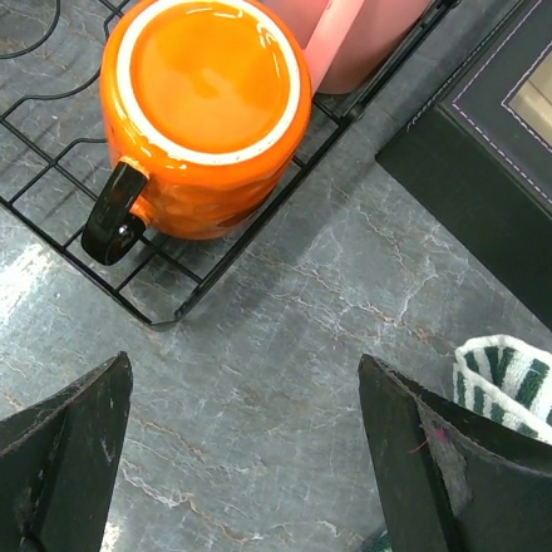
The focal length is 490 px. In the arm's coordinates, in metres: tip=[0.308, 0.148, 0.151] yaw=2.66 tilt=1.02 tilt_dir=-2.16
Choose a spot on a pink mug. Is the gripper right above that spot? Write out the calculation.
Pink mug: pixel (346, 37)
Where the gripper would land: (207, 373)
Gap right in the image ~ 0.055 m
Gap up in the image ~ 0.151 m
Image right, in the arm's axes = (cos(yaw), sin(yaw)) = (cos(2.66), sin(2.66)) = (-0.886, 0.463)
Image up, in the arm's axes = (-sin(yaw), cos(yaw)) = (-0.463, -0.886)
Move = gap right * image right + gap up * image up = 0.055 * (-0.886, 0.463) + 0.151 * (-0.463, -0.886) = (-0.119, -0.108) m
New position = tip + move = (0.308, 0.148) + (-0.119, -0.108) = (0.189, 0.040) m
Length of the move = sqrt((-0.119)**2 + (-0.108)**2) = 0.161 m
Lined up (within 0.02 m)? 0.161 >= 0.02, so no
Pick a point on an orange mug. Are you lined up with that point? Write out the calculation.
Orange mug: pixel (207, 87)
Where the gripper would land: (207, 373)
Gap right in the image ~ -0.009 m
Gap up in the image ~ 0.108 m
Image right, in the arm's axes = (cos(yaw), sin(yaw)) = (cos(2.66), sin(2.66)) = (-0.886, 0.463)
Image up, in the arm's axes = (-sin(yaw), cos(yaw)) = (-0.463, -0.886)
Move = gap right * image right + gap up * image up = -0.009 * (-0.886, 0.463) + 0.108 * (-0.463, -0.886) = (-0.042, -0.100) m
New position = tip + move = (0.308, 0.148) + (-0.042, -0.100) = (0.266, 0.048) m
Length of the move = sqrt((-0.042)**2 + (-0.100)**2) = 0.108 m
Lined up (within 0.02 m)? 0.108 >= 0.02, so no
